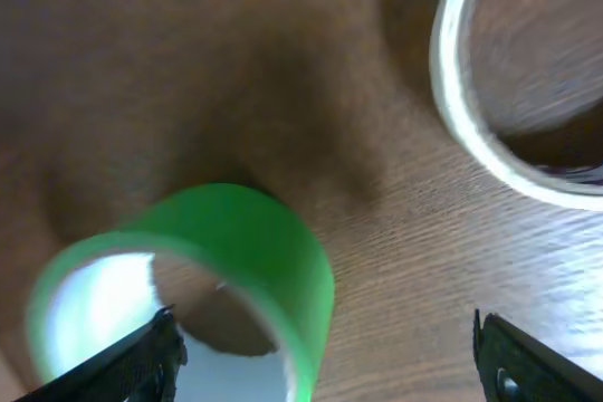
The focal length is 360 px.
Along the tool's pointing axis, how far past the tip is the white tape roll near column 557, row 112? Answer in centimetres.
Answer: 4.7
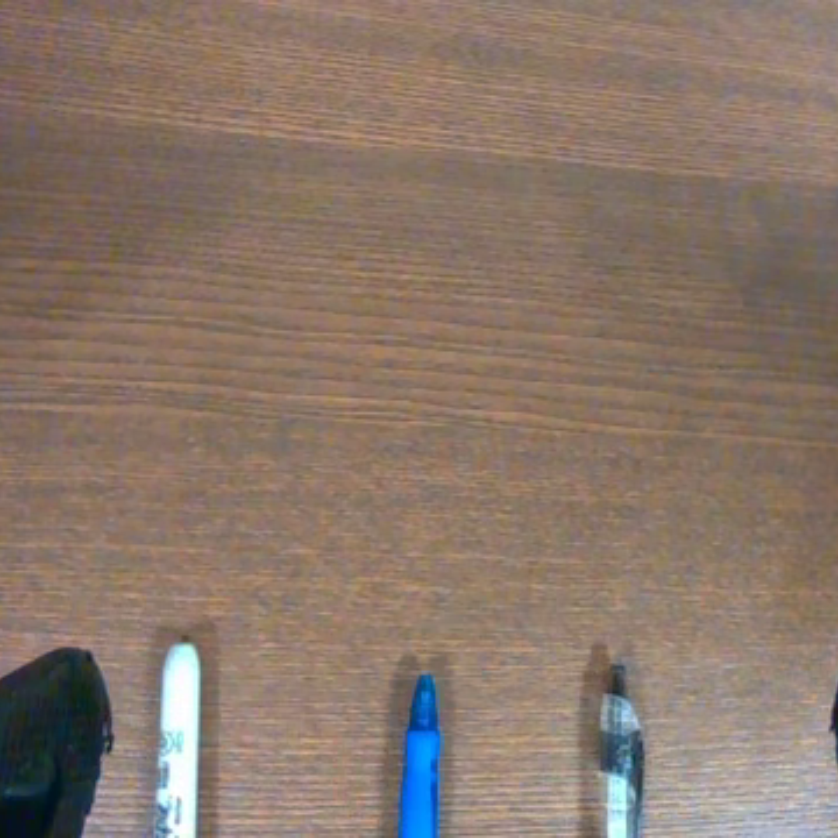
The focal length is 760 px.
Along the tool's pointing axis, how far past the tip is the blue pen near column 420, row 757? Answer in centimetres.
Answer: 9.0
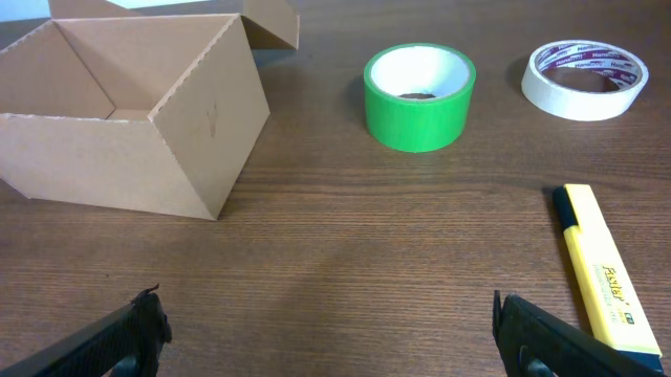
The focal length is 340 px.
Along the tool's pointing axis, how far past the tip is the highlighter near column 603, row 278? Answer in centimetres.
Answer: 8.2
